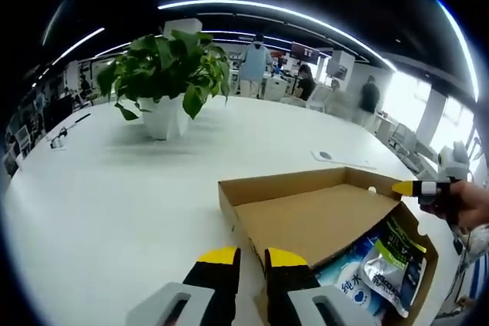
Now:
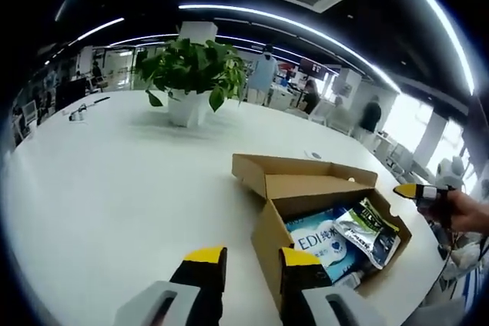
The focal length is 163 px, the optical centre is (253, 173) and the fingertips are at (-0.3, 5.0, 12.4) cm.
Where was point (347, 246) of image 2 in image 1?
[372, 294]
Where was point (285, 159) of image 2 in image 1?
[288, 177]
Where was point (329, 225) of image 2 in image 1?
[353, 271]
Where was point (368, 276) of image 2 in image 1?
[391, 319]
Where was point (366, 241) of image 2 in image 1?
[393, 284]
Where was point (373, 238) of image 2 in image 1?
[401, 275]
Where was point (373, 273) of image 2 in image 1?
[398, 319]
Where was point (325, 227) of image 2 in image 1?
[347, 276]
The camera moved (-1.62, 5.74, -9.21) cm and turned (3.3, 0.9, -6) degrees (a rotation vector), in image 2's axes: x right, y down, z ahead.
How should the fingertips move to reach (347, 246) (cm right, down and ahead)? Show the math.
Same point in image 1: (372, 294)
Lens distortion: too large to triangulate
Depth by eye ≈ 20.7 cm
Right of the camera ≈ 15.0 cm
Down from the camera ≈ 11.6 cm
From the fingertips = (right, down, depth) − fingertips = (15.0, 11.6, 20.7) − (-0.3, 5.0, 12.4) = (15.3, 6.6, 8.3) cm
Between the fingers? no
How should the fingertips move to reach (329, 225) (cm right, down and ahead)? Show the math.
Same point in image 1: (353, 271)
Lens distortion: too large to triangulate
Depth by eye ≈ 23.5 cm
Right of the camera ≈ 12.6 cm
Down from the camera ≈ 8.6 cm
From the fingertips = (right, down, depth) − fingertips = (12.6, 8.6, 23.5) − (-0.3, 5.0, 12.4) = (12.9, 3.6, 11.1) cm
Between the fingers? no
